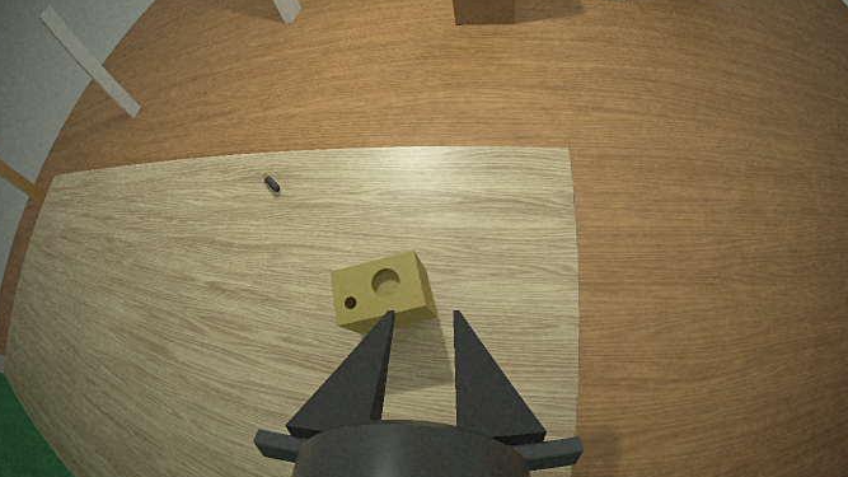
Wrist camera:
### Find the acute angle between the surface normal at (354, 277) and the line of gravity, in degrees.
0

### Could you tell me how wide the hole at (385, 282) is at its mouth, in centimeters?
3

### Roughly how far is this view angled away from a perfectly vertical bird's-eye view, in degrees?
24

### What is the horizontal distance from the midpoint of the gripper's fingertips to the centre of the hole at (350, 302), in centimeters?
11

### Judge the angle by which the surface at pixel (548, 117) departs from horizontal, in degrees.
0

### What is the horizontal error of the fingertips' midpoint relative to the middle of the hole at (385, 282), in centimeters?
9

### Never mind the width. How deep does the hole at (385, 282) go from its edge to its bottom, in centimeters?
1

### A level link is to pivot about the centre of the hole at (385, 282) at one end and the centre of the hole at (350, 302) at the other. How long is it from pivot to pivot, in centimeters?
4

